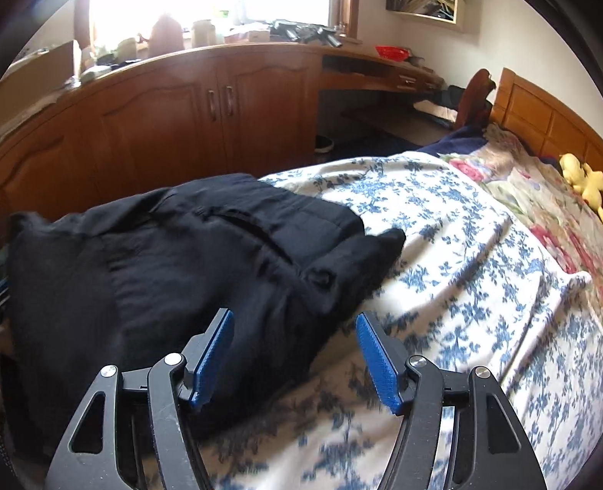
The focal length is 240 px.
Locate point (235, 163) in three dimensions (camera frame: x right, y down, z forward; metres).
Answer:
(-0.218, -0.270, 0.729)

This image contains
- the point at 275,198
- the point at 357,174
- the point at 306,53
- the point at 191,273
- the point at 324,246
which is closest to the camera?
the point at 191,273

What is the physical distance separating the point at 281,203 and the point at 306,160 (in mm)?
746

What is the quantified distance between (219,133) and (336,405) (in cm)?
72.0

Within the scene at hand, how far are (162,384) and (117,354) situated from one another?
0.088 m

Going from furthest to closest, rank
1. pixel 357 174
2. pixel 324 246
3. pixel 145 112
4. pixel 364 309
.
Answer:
pixel 145 112 > pixel 357 174 > pixel 364 309 > pixel 324 246

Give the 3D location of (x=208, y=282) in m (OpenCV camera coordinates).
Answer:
(-0.062, 0.025, 0.149)

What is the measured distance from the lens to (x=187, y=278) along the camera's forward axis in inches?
5.83

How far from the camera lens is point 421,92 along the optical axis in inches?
44.17

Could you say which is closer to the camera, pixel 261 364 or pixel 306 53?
pixel 261 364

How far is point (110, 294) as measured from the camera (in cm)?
12.6

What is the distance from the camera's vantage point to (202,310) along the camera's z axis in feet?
0.450

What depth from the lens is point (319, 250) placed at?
17.4cm

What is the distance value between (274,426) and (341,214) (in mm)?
187

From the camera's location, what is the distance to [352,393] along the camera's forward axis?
150 mm

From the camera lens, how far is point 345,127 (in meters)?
1.052

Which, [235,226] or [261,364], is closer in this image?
[261,364]

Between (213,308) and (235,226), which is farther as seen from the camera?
(235,226)

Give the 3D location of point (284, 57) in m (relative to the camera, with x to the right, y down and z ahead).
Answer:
(-0.049, -0.600, 0.582)

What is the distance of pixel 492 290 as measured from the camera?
0.229 m

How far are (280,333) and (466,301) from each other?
22.0 cm

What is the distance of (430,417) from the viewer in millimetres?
44

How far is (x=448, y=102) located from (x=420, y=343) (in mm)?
1543
